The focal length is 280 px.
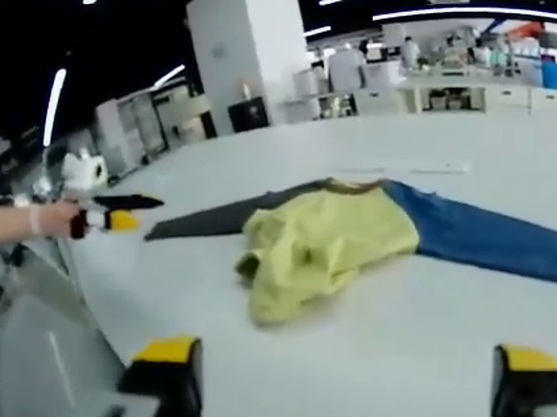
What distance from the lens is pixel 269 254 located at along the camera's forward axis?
32.1cm

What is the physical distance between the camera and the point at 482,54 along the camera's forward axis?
148.74 inches

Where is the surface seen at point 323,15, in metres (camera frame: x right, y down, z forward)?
(0.765, -4.525, 5.288)

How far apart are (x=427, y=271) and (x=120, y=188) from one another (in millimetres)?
1592

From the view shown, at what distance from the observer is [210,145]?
4.967 feet

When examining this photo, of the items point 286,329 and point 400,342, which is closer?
point 400,342

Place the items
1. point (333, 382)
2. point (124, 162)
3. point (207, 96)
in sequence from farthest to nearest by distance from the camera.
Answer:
1. point (124, 162)
2. point (207, 96)
3. point (333, 382)

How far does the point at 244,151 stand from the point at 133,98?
18.860 feet

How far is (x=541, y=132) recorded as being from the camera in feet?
1.703

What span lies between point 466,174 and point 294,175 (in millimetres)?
401

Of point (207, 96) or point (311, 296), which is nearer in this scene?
point (311, 296)

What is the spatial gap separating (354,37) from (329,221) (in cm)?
666.8

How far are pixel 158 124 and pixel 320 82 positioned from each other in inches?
181.31

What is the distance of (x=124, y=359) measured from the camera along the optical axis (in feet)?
1.025

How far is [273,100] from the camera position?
297.4 cm

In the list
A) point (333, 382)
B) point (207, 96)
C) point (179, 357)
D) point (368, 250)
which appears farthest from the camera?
point (207, 96)

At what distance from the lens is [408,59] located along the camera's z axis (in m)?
4.601

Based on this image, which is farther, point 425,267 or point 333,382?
point 425,267

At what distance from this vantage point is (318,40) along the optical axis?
5.842m

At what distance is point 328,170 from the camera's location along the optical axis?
25.84 inches

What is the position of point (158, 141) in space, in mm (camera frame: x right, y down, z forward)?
(-2835, -1516, 5891)

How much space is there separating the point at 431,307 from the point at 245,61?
3199 millimetres

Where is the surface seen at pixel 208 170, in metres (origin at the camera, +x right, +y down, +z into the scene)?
(-0.263, -0.139, 1.006)
